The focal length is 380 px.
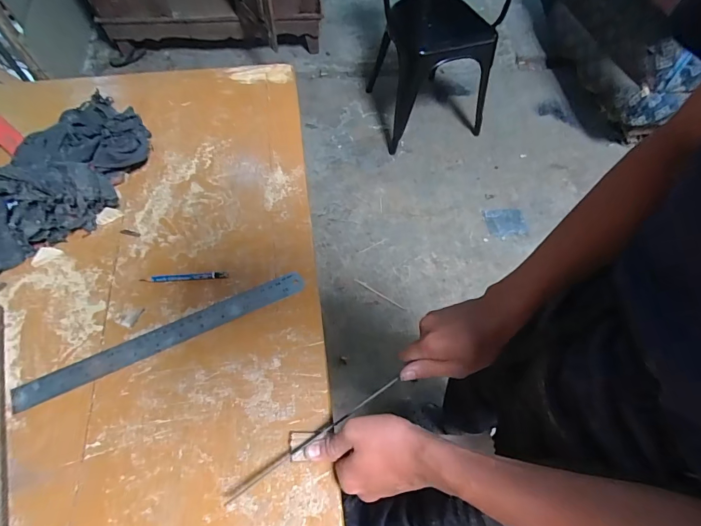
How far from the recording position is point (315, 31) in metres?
1.81

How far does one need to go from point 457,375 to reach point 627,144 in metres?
1.84

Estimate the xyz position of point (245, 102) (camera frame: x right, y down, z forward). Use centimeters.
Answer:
(-17.1, -26.1, 62.8)

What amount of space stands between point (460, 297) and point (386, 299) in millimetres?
261

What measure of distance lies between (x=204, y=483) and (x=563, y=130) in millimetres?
1962

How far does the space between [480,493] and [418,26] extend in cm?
146.7

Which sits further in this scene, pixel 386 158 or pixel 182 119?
pixel 386 158

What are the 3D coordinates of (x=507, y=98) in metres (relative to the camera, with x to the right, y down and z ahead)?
(0.756, -0.793, 1.840)

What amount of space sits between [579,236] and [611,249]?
0.097 feet

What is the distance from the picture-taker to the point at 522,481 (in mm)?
280

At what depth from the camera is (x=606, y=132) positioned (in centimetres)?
174.6

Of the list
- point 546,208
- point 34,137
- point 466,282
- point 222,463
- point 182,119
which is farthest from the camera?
point 546,208

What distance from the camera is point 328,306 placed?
4.234 feet

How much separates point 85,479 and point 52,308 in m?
0.20

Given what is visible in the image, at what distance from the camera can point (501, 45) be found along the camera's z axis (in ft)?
6.59

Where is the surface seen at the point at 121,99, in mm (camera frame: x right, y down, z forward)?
(-352, -251, 594)

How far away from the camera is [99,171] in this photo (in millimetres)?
512

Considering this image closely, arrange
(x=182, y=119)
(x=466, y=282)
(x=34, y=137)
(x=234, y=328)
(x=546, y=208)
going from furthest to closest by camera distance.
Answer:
(x=546, y=208)
(x=466, y=282)
(x=182, y=119)
(x=34, y=137)
(x=234, y=328)

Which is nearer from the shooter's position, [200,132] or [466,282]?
[200,132]

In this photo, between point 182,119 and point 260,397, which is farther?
point 182,119

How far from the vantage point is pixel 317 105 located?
1.75 metres

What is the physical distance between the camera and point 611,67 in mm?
1505

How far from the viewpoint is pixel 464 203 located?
1.53m
